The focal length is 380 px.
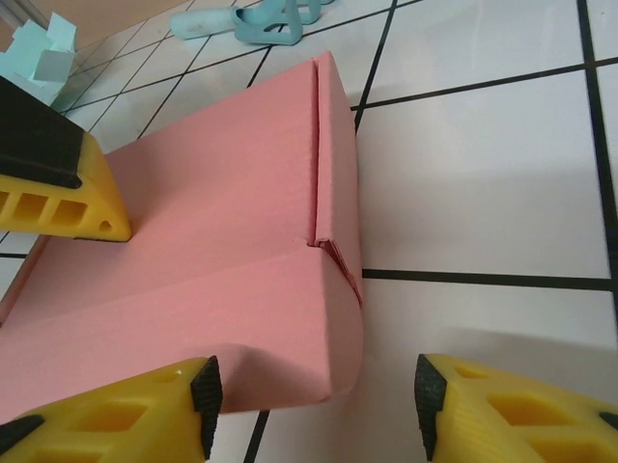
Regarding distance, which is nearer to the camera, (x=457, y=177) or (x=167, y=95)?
(x=457, y=177)

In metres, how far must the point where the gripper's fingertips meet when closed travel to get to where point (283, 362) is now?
0.009

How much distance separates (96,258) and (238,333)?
8.8 centimetres

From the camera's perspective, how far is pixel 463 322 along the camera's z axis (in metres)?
0.118

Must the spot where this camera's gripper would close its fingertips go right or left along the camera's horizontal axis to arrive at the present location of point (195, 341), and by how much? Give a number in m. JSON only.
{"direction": "left", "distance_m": 0.034}

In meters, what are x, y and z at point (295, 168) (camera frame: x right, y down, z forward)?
(-0.004, -0.023, 0.130)

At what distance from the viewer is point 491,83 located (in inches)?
6.77

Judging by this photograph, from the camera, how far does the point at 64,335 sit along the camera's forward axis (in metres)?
0.136

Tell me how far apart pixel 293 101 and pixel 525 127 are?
9.3 cm

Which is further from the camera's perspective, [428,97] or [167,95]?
[167,95]

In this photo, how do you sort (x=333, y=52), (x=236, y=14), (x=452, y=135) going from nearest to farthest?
(x=452, y=135) < (x=333, y=52) < (x=236, y=14)

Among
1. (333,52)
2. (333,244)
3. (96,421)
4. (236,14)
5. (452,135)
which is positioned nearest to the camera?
(96,421)

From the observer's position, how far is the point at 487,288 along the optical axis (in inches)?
4.74

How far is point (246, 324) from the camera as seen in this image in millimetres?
103

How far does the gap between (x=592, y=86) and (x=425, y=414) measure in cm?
14.3

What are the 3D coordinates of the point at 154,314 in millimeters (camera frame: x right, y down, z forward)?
(-49, 25, 121)

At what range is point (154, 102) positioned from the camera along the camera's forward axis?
34.2 cm

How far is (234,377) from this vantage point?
0.097m

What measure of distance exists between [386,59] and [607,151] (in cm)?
13.1

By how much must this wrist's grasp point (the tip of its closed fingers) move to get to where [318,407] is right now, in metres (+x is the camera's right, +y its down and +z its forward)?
(0.001, 0.021, 0.029)

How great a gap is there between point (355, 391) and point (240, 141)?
0.103 metres

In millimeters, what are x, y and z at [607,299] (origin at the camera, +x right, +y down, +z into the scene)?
(83, 18, 104)

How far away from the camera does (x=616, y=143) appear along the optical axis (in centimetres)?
13.0

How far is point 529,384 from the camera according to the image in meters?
0.072

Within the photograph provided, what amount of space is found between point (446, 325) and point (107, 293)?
11.8 cm

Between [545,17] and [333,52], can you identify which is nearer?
[545,17]

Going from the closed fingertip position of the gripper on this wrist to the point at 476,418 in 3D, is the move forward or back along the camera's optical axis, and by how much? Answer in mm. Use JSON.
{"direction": "back", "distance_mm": 31}
